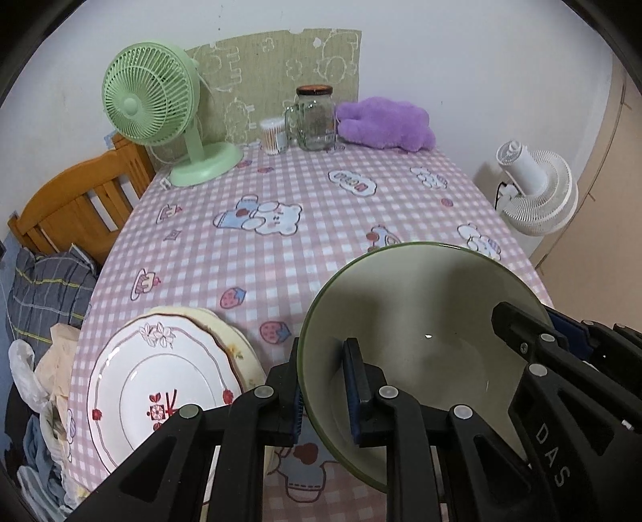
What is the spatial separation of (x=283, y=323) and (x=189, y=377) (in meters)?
0.109

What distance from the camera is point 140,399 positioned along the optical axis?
167mm

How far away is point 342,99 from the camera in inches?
18.24

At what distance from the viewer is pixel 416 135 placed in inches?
17.65

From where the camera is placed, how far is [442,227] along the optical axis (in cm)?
33.1

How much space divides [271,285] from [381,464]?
0.227 m

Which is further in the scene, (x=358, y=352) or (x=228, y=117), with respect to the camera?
(x=228, y=117)

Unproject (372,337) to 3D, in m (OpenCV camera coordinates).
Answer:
(0.027, 0.032, 0.134)

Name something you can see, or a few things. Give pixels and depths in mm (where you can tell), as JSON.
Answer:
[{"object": "pink checked cloth", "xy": [301, 193], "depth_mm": 375}, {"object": "wooden chair", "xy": [76, 204]}, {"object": "white fan", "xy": [533, 193]}, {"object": "glass jar", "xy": [315, 117]}, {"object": "cotton swab tub", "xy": [273, 136], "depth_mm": 432}, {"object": "purple plush", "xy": [384, 125], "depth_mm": 437}]

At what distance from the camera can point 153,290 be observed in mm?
272

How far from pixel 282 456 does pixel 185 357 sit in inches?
4.82

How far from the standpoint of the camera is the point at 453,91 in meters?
0.432

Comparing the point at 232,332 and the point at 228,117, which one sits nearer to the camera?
the point at 232,332

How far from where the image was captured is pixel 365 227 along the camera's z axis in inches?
12.98

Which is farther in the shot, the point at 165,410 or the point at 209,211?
the point at 209,211

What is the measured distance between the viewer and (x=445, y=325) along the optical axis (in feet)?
0.458

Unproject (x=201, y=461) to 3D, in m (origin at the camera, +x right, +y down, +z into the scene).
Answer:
(-0.037, 0.055, 0.053)

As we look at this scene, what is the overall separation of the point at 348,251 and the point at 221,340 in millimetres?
183
